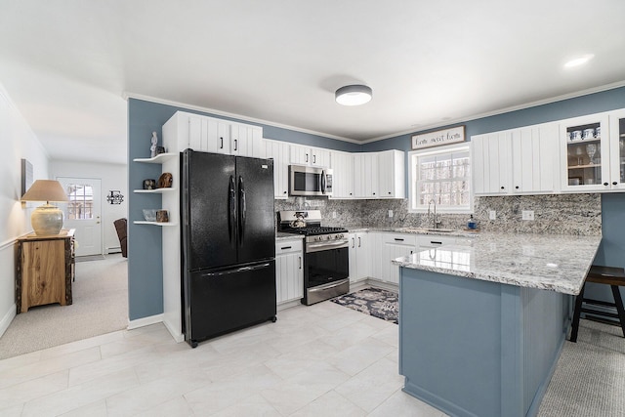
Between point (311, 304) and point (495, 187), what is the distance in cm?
270

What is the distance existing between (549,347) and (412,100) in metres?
2.68

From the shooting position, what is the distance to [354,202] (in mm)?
5418

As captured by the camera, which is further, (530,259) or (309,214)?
(309,214)

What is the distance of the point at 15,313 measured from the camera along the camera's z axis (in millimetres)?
3562

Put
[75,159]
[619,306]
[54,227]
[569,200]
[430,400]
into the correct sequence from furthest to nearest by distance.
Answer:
[75,159]
[54,227]
[569,200]
[619,306]
[430,400]

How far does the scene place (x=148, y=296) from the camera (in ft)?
10.9

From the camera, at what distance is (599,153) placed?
9.62ft

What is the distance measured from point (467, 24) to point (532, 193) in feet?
7.30

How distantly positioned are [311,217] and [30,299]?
3762mm

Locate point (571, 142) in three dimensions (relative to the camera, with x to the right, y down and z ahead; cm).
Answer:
(269, -69, 308)

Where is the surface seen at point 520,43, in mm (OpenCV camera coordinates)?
(1598, -1265, 2275)

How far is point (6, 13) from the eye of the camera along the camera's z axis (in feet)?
6.17

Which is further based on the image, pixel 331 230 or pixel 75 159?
pixel 75 159

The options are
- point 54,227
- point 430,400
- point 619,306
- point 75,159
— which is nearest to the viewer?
point 430,400

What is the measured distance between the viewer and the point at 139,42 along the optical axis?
7.30 feet

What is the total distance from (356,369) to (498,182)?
2.78 m

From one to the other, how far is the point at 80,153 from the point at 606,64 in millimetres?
8979

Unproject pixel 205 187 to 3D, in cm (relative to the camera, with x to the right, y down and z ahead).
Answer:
(-102, -20, 283)

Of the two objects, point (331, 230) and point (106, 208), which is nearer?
point (331, 230)

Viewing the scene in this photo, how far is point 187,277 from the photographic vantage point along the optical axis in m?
2.79

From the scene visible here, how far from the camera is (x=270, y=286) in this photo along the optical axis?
10.7ft

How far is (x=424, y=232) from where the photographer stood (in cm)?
396
